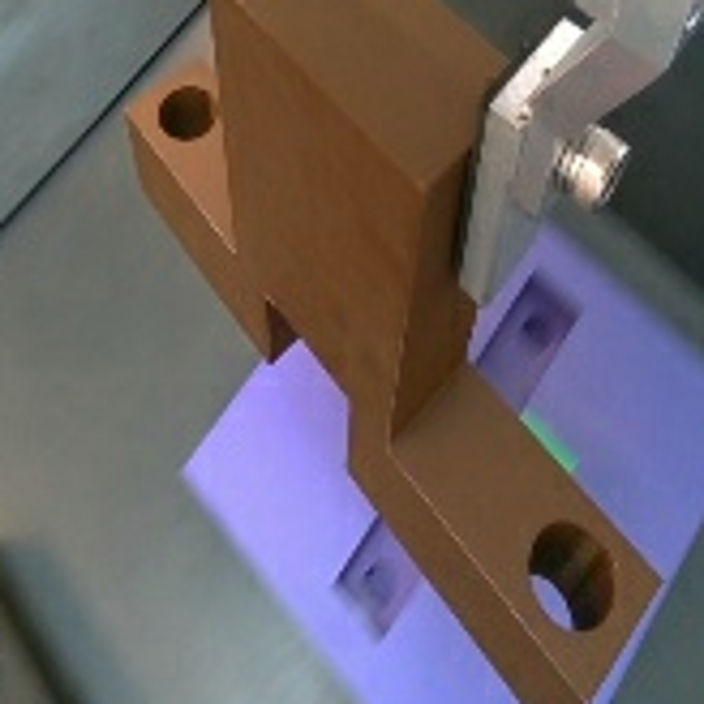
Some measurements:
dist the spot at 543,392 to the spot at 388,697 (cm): 15.0
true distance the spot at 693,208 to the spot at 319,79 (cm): 38.2
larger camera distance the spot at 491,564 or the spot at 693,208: spot at 693,208
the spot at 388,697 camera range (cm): 35.0
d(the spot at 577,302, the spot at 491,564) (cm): 27.1
